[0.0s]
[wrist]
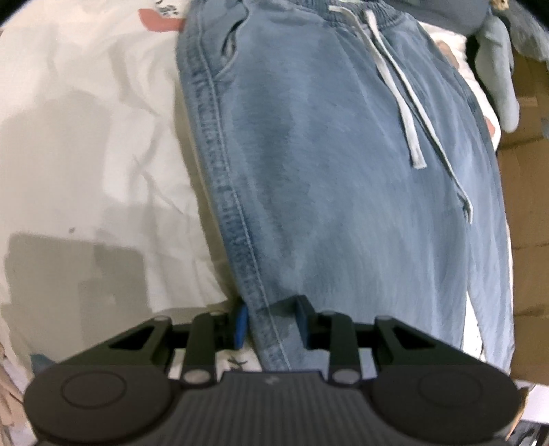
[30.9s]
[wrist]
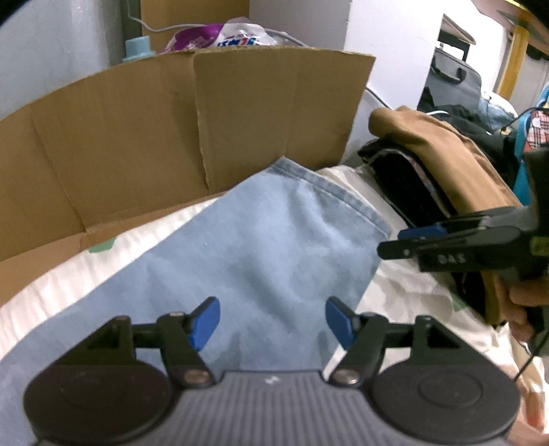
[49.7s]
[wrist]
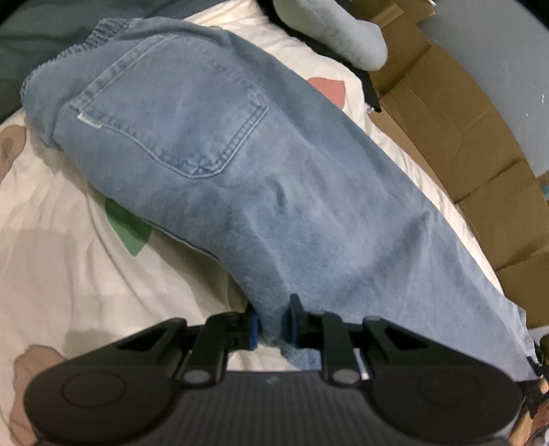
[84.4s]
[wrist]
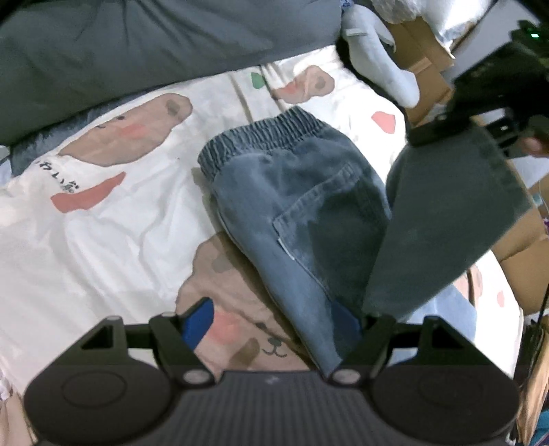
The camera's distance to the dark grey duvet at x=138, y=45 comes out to 8 inches.
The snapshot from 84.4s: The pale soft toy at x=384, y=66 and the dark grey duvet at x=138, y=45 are 18 inches apart.
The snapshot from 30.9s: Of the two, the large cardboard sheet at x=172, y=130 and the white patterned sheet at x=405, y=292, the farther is the large cardboard sheet.
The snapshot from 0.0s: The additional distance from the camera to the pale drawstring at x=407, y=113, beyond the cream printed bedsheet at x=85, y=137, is 3 inches.
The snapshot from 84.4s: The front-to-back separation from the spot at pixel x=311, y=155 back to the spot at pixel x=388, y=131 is 7 inches.
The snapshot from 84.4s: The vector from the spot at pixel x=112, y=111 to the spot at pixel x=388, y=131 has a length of 18 inches.
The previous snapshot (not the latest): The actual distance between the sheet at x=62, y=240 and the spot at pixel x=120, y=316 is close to 3 inches.
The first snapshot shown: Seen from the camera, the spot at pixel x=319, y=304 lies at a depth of 6 inches.
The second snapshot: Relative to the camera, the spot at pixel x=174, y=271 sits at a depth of 10 inches.
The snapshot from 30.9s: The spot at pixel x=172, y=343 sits 3 inches from the camera.
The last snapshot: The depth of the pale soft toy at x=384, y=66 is 16 inches.
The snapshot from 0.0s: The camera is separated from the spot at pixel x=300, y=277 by 5 inches.
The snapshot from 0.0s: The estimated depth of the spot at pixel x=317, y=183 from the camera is 6 inches.
